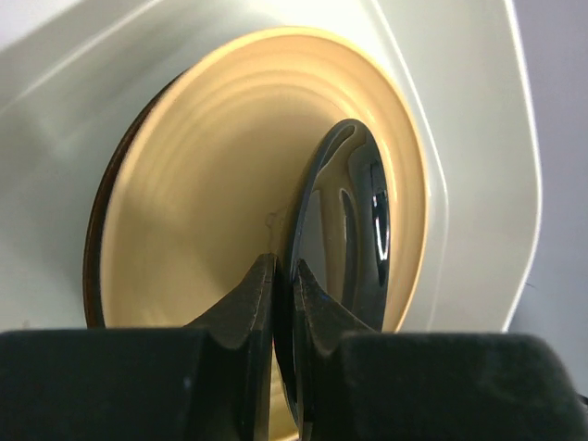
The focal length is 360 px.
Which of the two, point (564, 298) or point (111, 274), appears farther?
point (564, 298)

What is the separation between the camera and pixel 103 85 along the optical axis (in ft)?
0.469

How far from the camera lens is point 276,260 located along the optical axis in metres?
0.136

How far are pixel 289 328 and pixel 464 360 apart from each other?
0.089 metres

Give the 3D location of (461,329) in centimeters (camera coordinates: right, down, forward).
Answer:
(11.8, 7.7, 25.5)

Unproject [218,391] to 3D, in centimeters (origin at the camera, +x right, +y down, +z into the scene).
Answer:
(-1.0, 2.2, 4.7)

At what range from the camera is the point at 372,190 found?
210 mm

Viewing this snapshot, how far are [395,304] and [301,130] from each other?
13.0 cm

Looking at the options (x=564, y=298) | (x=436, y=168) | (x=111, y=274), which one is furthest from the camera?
(x=564, y=298)

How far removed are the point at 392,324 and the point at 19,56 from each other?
0.232m

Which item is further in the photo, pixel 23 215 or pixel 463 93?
pixel 463 93

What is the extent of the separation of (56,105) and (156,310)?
3.41 inches

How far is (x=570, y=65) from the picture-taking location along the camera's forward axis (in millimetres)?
217

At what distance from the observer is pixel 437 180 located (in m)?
0.286

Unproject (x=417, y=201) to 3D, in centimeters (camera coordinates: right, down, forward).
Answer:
(7.9, -1.2, 23.3)

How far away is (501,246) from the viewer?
0.894 feet

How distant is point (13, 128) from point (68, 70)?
1.15 inches

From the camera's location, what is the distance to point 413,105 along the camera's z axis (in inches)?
9.97

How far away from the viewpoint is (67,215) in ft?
0.465

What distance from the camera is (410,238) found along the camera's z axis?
0.239 m

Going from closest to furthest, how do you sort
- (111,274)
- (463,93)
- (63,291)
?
1. (111,274)
2. (63,291)
3. (463,93)

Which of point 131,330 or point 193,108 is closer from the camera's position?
point 131,330

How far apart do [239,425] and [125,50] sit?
14.7 cm
